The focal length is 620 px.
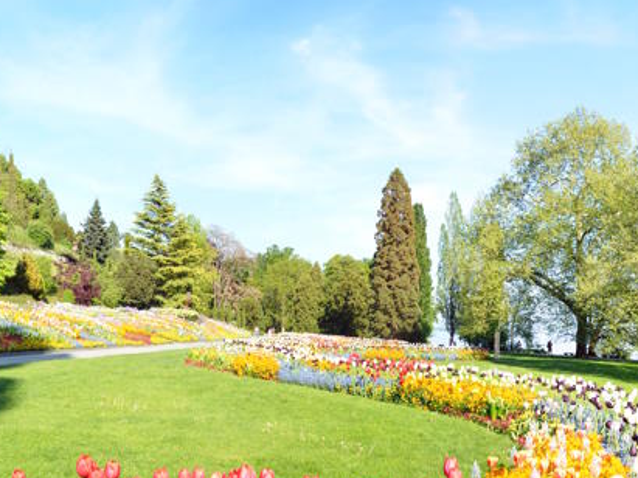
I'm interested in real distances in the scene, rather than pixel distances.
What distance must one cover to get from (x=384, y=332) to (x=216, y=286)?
52.5 feet

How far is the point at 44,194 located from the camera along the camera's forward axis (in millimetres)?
82319

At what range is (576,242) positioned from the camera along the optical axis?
2626 cm

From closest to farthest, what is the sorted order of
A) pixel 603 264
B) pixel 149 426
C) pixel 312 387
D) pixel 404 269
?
pixel 149 426 < pixel 312 387 < pixel 603 264 < pixel 404 269

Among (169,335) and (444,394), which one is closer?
(444,394)

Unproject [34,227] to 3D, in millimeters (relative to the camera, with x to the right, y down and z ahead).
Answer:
(-27314, -895, 67062)

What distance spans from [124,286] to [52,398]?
38522mm

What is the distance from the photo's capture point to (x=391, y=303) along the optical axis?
133ft

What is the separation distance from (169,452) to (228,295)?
44.0m

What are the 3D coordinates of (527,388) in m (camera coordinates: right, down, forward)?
(3.64, 2.63, 10.26)

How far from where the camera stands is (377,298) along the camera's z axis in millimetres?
41005

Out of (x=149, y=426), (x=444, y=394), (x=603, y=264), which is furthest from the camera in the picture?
(x=603, y=264)

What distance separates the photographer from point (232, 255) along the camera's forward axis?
59133mm

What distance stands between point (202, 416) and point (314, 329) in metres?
36.7

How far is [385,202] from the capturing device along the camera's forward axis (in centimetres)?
4198

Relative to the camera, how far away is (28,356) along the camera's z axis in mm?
18168

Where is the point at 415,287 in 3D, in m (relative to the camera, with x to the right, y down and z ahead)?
(6.64, 3.36, 41.48)

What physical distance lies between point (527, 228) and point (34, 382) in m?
21.2

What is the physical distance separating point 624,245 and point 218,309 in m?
33.3

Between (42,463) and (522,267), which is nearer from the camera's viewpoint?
(42,463)

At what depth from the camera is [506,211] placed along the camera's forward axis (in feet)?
94.1

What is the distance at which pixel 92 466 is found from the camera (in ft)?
11.9

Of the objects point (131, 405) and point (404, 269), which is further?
point (404, 269)
